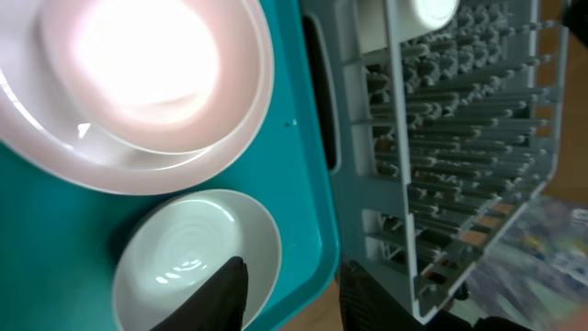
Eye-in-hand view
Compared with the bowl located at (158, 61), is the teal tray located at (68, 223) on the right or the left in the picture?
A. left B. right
A.
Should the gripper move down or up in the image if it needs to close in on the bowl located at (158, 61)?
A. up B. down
A.
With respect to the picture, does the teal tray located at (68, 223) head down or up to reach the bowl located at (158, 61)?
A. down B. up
B.
